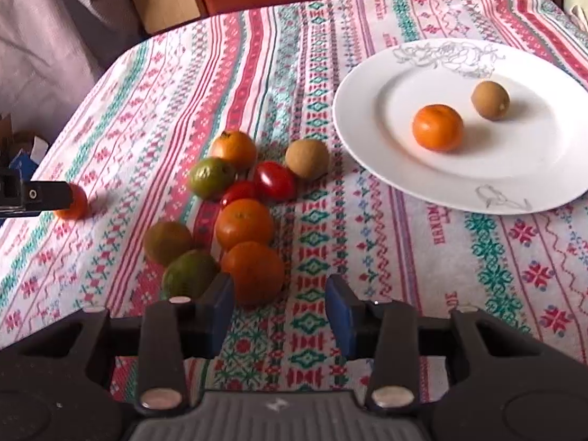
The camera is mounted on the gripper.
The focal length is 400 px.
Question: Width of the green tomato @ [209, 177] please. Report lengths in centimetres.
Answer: 3.2 centimetres.

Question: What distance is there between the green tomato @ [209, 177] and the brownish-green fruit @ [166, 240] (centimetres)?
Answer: 5.1 centimetres.

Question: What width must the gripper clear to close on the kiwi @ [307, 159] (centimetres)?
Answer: 3.0 centimetres.

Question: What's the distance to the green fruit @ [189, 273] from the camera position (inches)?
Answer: 7.8 inches.

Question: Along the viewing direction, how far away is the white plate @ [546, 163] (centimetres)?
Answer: 21.5 centimetres.

